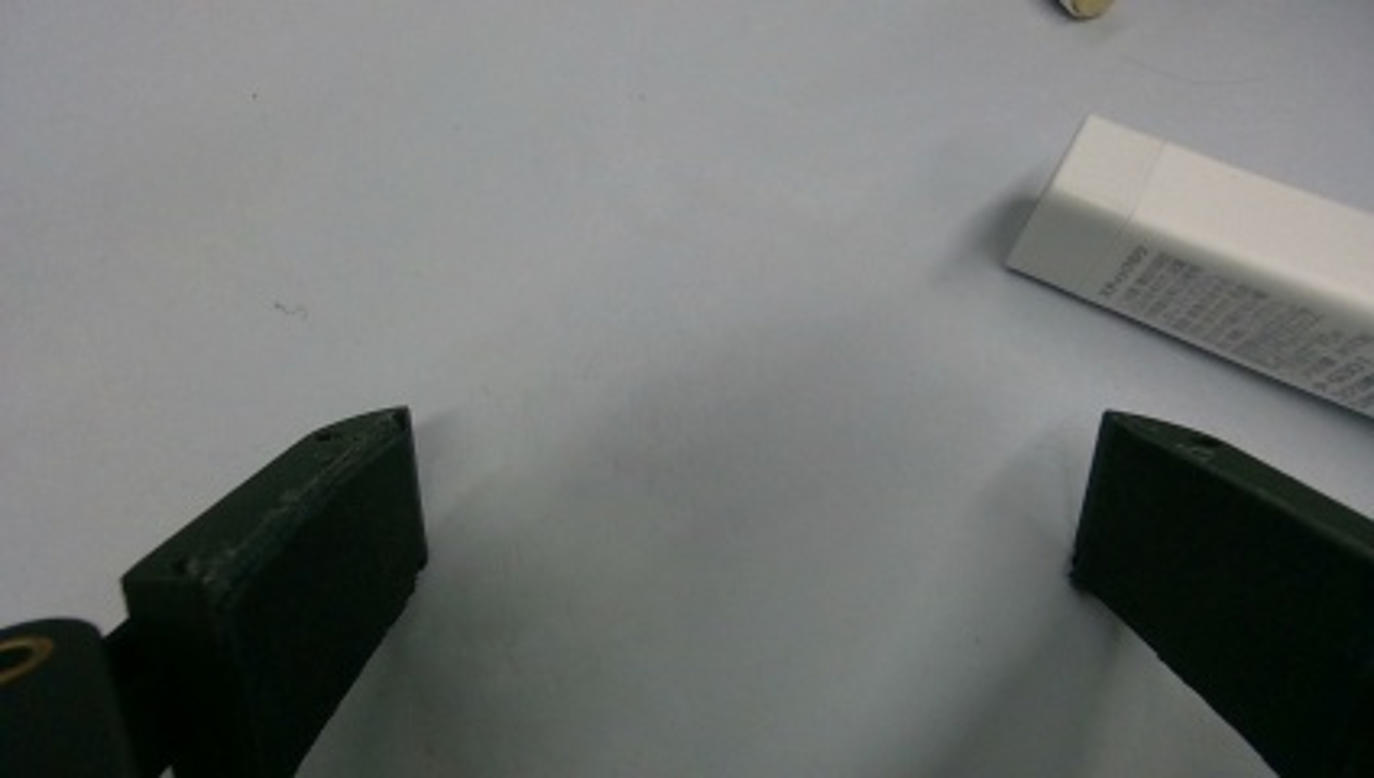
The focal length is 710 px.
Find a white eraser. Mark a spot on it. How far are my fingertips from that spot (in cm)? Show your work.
Where the fingertips would meet: at (747, 435), depth: about 11.4 cm
White eraser: at (1216, 277), depth: about 9.9 cm
Forward = object depth - fingertip depth = 9.9 - 11.4 = -1.5 cm
Right of the fingertips: about 6.5 cm
Down from the fingertips: about -2.3 cm
Straight-line distance = sqrt(forward^2 + right^2 + down^2) = sqrt((-1.5)^2 + 6.5^2 + (-2.3)^2) = 7.1 cm
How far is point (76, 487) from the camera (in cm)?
10.6
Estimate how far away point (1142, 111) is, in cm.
13.6
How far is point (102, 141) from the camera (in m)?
0.136
